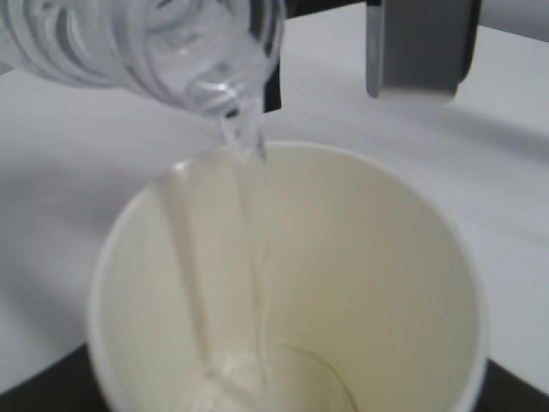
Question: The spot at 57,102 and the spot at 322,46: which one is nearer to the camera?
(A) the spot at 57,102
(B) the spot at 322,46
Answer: (A) the spot at 57,102

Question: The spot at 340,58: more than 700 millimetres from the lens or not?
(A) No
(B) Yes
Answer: (A) No

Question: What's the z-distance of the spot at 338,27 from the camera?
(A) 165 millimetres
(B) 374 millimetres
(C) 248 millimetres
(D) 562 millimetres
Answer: (D) 562 millimetres

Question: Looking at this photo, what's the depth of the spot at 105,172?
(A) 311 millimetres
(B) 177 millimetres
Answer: (A) 311 millimetres

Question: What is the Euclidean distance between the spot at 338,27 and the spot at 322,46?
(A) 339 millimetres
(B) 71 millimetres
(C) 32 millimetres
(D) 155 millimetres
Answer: (B) 71 millimetres

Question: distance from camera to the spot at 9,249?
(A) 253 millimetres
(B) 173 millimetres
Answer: (A) 253 millimetres

